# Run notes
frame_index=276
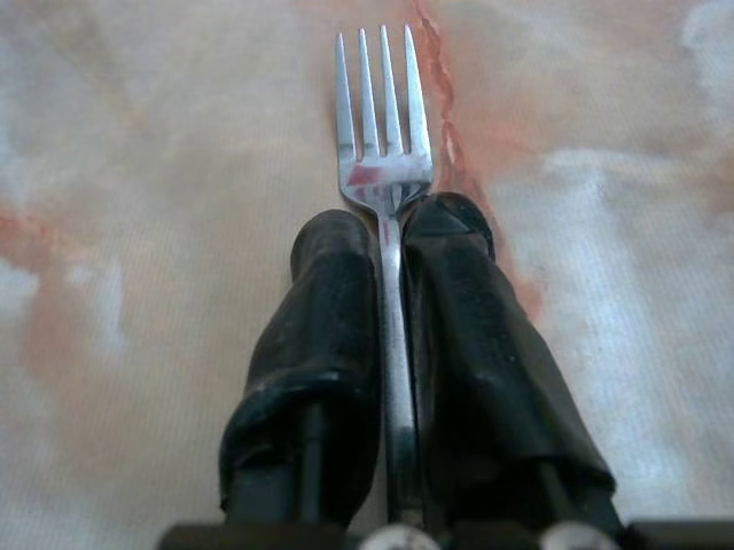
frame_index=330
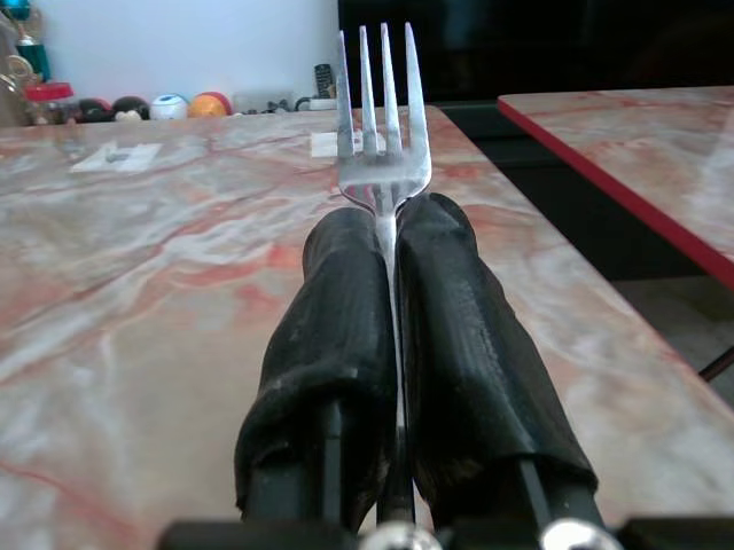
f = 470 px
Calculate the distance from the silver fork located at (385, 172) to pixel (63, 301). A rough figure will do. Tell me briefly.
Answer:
The distance is about 30 cm.
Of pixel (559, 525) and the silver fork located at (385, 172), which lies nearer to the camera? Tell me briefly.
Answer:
Pixel (559, 525) sits closer.
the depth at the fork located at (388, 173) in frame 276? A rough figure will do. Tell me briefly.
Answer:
Approximately 12 cm.
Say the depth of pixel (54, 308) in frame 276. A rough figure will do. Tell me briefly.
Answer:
It's roughly 11 cm from the lens.
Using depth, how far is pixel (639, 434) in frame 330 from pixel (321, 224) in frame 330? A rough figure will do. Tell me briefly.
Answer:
19 cm or so.
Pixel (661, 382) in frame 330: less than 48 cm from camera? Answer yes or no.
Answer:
Yes.
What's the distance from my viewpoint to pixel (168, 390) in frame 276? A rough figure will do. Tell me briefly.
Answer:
About 10 cm from the camera.
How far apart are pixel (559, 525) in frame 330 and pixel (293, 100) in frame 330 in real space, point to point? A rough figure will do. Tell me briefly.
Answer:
~142 cm
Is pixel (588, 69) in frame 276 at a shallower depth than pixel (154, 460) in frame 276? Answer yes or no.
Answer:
No.
